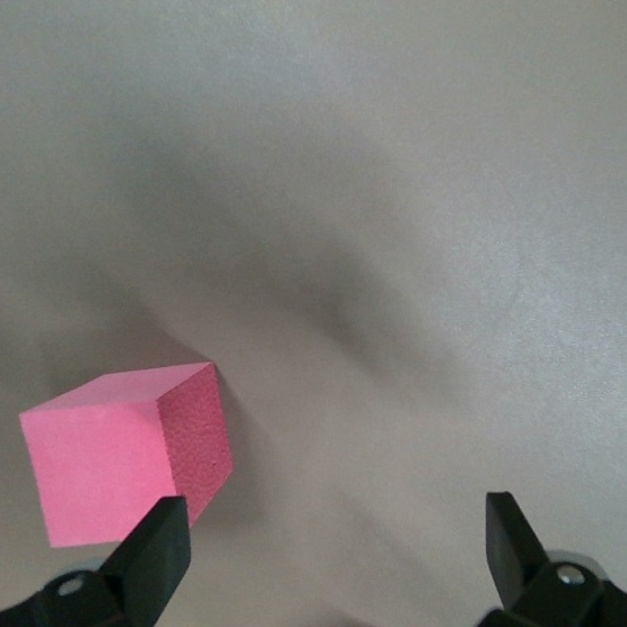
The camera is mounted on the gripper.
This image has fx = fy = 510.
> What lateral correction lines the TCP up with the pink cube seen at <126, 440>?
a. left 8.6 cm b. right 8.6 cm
a
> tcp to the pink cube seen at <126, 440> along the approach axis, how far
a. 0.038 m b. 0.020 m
a
